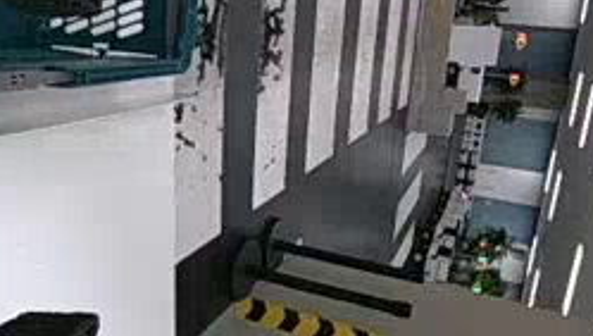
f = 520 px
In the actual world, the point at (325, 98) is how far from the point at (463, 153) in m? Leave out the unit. 12.96
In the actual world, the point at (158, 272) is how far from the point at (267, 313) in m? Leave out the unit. 2.08
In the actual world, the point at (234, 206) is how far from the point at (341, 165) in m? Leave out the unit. 1.76
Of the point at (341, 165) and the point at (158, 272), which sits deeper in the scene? point at (341, 165)
